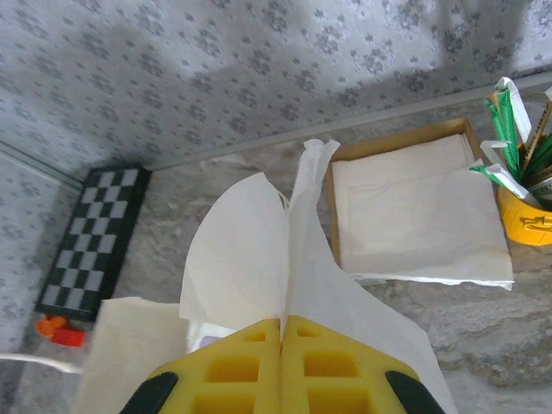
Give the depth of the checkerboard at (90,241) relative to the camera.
about 29.2 inches
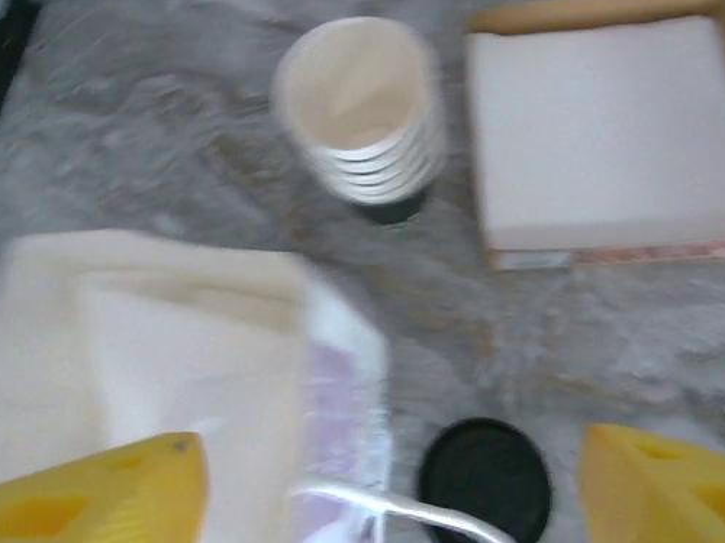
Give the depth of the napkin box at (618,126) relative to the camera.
about 17.3 inches
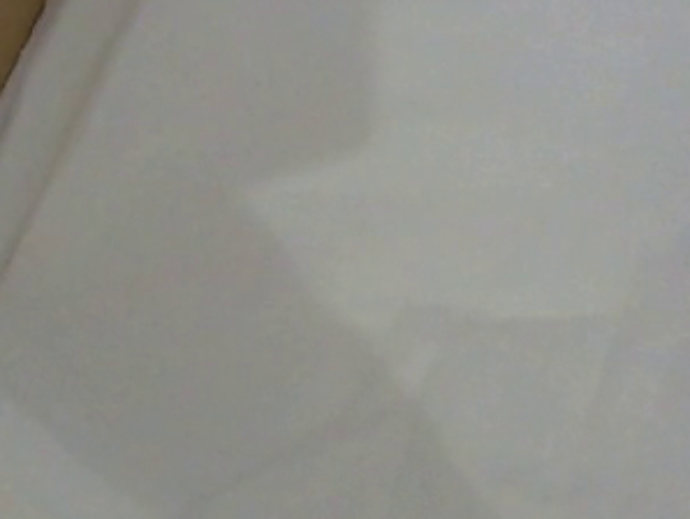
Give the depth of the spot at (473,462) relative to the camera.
about 6.2 inches
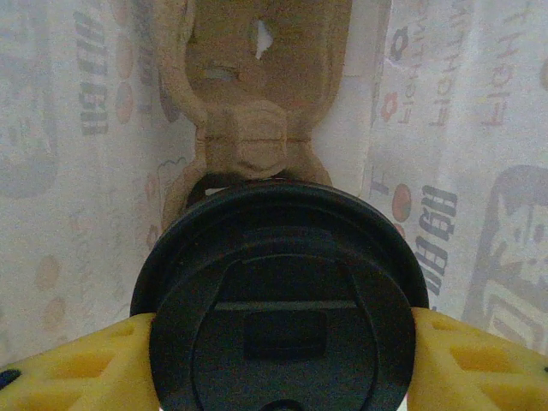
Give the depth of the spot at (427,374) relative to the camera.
about 2.4 inches
